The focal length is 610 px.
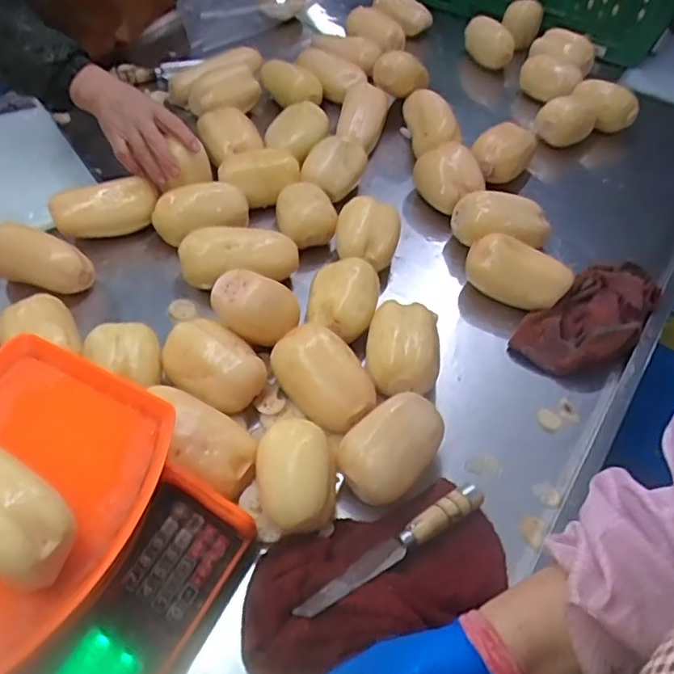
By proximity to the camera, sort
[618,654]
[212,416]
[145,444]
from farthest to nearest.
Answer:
[212,416] > [145,444] > [618,654]

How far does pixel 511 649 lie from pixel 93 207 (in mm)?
675

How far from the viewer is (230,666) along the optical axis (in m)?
0.520

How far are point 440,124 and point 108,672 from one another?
0.798 meters

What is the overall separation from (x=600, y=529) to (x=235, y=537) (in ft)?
1.029

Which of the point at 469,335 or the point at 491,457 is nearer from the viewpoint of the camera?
the point at 491,457

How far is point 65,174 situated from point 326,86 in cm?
43.0

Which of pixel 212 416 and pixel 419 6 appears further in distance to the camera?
pixel 419 6

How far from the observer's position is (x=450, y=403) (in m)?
0.697

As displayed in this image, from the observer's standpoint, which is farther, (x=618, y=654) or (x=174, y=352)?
(x=174, y=352)

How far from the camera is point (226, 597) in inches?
21.41

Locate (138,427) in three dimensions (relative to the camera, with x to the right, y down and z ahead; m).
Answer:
(-0.173, 0.078, 0.533)

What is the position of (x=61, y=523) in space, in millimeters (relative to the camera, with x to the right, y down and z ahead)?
(-197, 133, 437)

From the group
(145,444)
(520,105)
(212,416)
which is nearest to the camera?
(145,444)

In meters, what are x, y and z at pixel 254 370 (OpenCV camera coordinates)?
(-0.088, 0.035, 0.648)

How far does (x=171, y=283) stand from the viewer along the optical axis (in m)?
0.824

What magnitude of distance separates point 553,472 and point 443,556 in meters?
0.163

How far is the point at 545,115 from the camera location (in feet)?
3.029

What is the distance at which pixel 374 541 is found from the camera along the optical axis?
0.588m

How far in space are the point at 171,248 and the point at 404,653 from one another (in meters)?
0.598

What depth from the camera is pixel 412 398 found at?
0.630 metres

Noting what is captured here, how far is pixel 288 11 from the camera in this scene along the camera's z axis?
44.65 inches

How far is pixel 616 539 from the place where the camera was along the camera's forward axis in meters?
0.399
